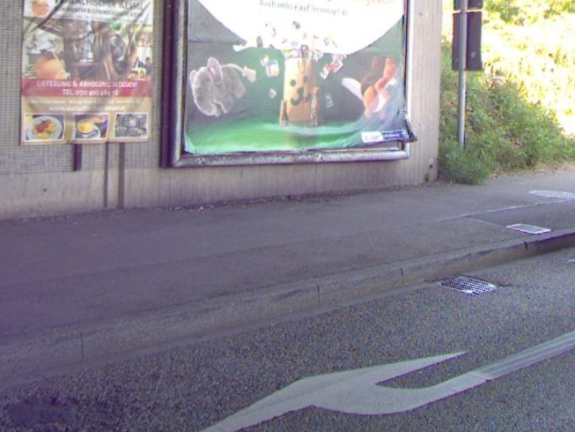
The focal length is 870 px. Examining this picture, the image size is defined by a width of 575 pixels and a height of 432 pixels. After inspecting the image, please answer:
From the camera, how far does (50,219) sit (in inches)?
326

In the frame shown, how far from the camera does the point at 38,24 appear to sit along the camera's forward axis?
27.0 feet

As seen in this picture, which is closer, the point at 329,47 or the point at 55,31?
the point at 55,31

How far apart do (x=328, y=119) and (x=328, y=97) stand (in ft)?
0.85

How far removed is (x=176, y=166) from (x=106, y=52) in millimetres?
1470

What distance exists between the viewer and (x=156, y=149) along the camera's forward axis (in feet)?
30.6

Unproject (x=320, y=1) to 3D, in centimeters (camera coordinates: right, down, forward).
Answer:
(40, -253, 1058)

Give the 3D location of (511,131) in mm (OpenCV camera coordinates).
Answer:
(4141, -1509, 16259)

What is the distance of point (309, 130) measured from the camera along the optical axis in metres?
10.6

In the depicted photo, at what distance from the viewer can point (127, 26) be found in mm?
8890

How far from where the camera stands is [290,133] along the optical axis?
10441 millimetres

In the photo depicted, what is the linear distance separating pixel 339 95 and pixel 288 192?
137 centimetres

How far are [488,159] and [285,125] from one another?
3857 millimetres

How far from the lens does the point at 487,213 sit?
32.0ft

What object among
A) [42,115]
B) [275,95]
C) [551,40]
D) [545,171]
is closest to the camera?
[42,115]

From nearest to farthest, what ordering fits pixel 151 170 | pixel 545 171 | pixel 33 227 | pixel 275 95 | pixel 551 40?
1. pixel 33 227
2. pixel 151 170
3. pixel 275 95
4. pixel 545 171
5. pixel 551 40

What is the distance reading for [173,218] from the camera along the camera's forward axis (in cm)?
862

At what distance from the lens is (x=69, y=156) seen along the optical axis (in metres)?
8.66

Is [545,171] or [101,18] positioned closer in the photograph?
[101,18]

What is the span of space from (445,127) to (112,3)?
7.36 metres

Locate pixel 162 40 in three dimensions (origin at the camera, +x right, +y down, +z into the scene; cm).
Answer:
(-135, -179, 921)

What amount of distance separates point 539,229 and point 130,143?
14.1ft

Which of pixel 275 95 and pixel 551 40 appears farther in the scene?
pixel 551 40
